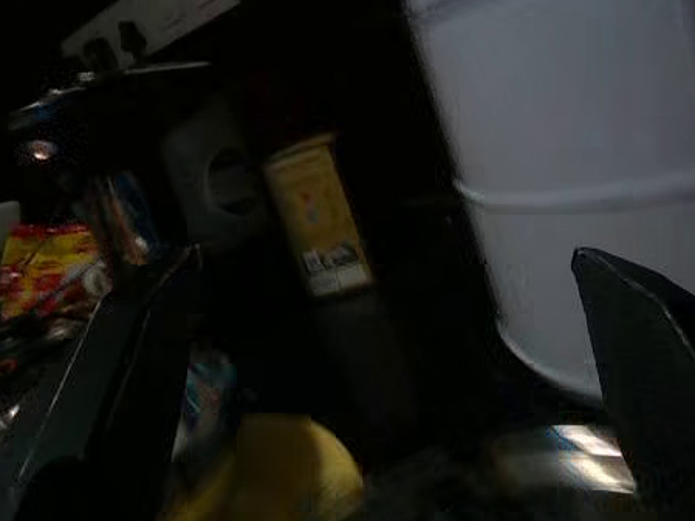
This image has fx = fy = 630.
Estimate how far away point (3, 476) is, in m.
0.063
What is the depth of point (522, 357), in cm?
35.6
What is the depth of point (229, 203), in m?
0.580
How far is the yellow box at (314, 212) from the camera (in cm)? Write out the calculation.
True span: about 15.0 cm
Opposite edges: (295, 144), (338, 295)
Span in pixels = sqrt((338 - 295)^2 + (295 - 144)^2) = 157 px
Depth = focal length * true span / span in pixels = 630 * 15.0 / 157 = 60.2 cm
